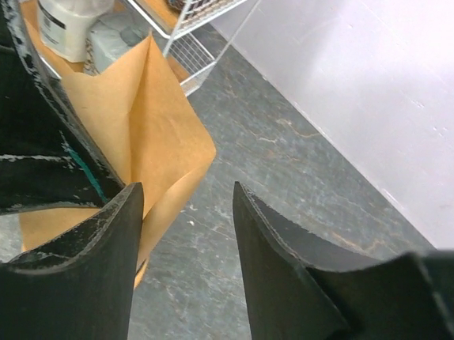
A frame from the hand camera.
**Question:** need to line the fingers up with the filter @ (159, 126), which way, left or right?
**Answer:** Left.

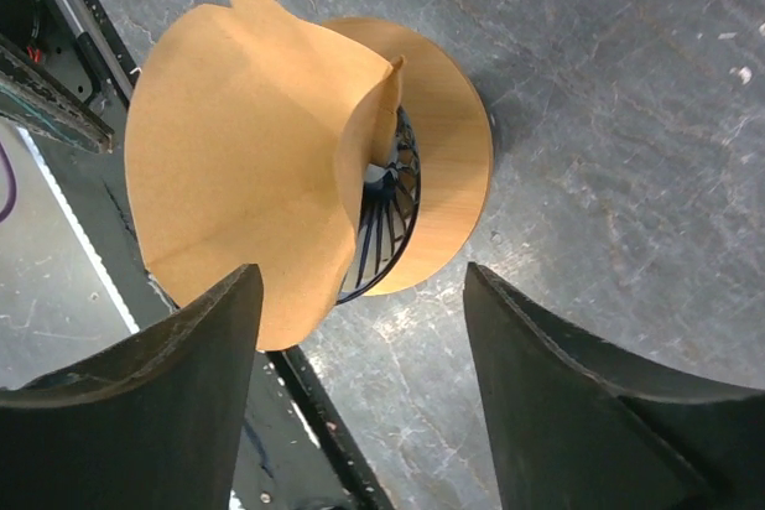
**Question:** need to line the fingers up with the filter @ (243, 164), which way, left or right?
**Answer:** Left.

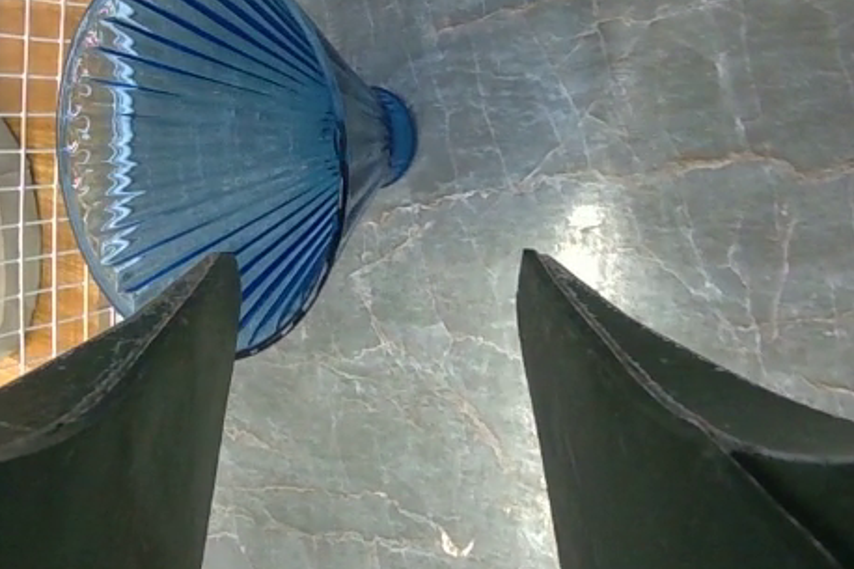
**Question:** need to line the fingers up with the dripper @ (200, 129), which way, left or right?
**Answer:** Left.

